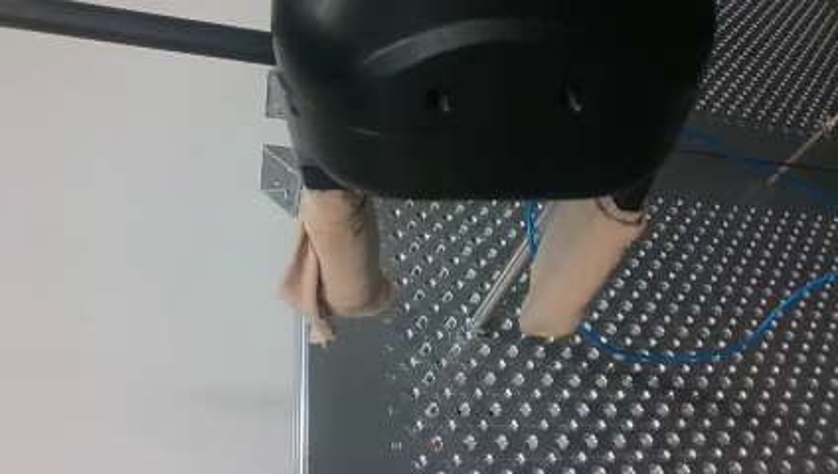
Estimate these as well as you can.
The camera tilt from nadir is 40°.
